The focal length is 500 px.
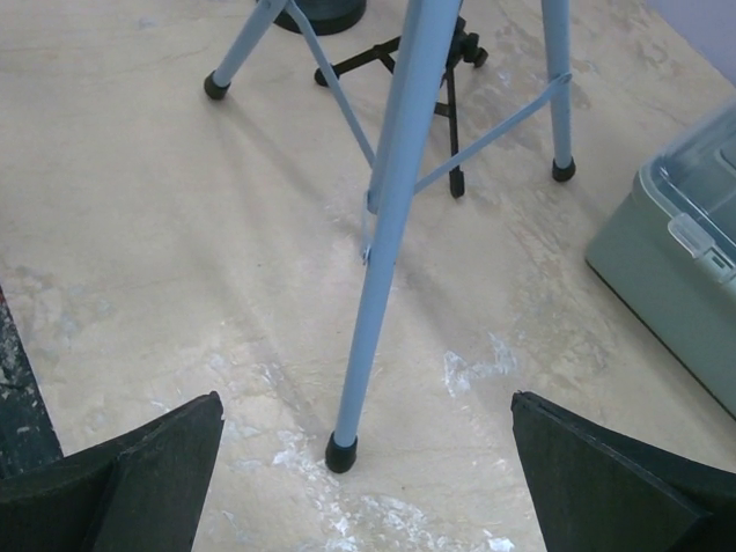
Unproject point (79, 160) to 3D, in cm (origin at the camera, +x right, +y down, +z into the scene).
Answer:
(-22.6, -9.1, 39.4)

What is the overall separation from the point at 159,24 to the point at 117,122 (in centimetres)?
11.8

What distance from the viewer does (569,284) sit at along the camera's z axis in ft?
1.317

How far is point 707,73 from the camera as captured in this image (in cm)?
53.7

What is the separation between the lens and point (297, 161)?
16.52 inches

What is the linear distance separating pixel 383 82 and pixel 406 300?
21.9 centimetres

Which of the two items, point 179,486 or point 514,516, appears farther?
point 514,516

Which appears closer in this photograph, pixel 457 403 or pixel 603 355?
pixel 457 403

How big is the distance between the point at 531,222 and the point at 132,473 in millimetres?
387

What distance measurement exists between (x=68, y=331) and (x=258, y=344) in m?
0.126

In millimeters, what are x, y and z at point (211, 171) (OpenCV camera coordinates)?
(-126, -83, 405)

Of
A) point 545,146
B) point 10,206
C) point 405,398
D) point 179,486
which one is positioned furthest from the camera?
point 545,146

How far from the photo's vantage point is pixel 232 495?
307 millimetres

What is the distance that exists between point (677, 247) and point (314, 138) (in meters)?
0.287

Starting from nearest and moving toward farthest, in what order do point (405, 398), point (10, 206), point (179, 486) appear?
point (179, 486) → point (405, 398) → point (10, 206)

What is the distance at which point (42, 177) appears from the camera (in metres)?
0.383

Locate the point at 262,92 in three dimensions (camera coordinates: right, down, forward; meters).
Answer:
(-0.094, -0.163, 0.447)

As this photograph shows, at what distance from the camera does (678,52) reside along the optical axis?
54.6cm

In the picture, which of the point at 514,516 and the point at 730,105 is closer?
the point at 730,105

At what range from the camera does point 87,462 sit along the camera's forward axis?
0.088m

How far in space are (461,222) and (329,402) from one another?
0.181 m

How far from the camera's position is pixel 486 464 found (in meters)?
0.333

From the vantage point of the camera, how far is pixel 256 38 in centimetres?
33.8
